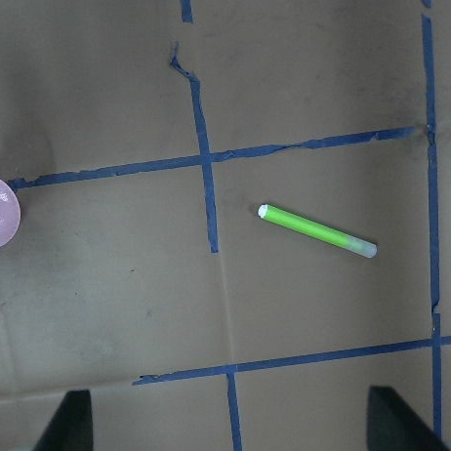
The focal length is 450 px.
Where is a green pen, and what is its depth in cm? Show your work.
Location: (270, 214)
Edges: (258, 209), (375, 252)
Span in pixels = sqrt((375 - 258)^2 + (252 - 209)^2) = 125 px
Physical span: about 13.7 cm
Distance from the camera = focal length * physical span / span in pixels = 450 * 13.7 / 125 = 49.3 cm
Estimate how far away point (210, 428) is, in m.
0.531
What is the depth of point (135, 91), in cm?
46.1
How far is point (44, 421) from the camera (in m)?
0.525
